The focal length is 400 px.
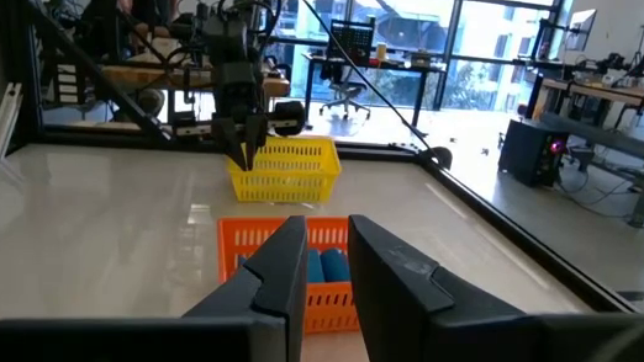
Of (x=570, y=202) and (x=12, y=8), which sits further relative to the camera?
(x=570, y=202)

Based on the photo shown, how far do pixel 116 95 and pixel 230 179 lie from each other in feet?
0.83

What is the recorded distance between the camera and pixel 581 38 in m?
3.63

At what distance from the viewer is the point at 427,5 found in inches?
164.40

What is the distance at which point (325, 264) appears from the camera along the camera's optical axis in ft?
1.24

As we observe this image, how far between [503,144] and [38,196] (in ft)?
12.41

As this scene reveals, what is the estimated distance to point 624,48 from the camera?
350.9cm

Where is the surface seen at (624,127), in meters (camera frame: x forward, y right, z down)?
(3.297, 2.396, -0.427)

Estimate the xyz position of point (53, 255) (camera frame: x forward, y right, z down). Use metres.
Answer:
(0.382, -0.266, 0.074)

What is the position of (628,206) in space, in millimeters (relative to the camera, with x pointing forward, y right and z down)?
(3044, 2225, 182)

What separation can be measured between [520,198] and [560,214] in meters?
0.29

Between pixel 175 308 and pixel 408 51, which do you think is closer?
pixel 175 308

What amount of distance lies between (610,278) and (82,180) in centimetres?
248.4

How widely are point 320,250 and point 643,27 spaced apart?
4.21 metres

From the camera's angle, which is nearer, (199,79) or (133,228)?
(133,228)

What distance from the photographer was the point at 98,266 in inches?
14.79

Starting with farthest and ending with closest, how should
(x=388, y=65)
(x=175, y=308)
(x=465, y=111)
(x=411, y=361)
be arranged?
(x=465, y=111) → (x=388, y=65) → (x=175, y=308) → (x=411, y=361)

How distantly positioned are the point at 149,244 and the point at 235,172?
0.15 metres

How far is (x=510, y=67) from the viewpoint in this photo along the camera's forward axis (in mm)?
4509

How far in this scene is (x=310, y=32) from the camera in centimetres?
401.7

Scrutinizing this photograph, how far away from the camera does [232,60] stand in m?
0.51

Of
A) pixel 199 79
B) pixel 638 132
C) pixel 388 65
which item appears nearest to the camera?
pixel 199 79

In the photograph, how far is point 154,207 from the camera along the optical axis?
1.650 feet
